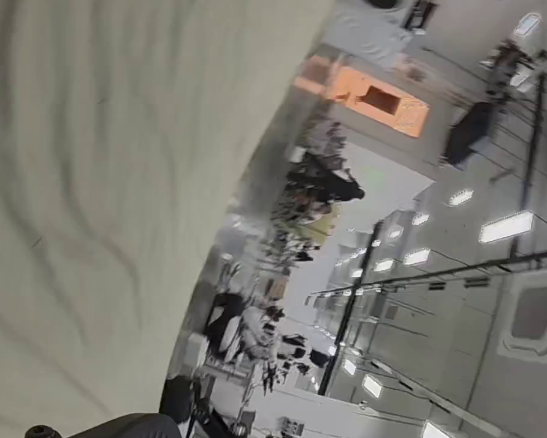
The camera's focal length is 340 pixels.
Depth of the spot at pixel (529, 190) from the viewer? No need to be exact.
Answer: 440 centimeters
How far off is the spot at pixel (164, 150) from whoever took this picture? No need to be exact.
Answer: 50 centimeters
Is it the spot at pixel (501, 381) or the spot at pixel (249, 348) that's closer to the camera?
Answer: The spot at pixel (249, 348)
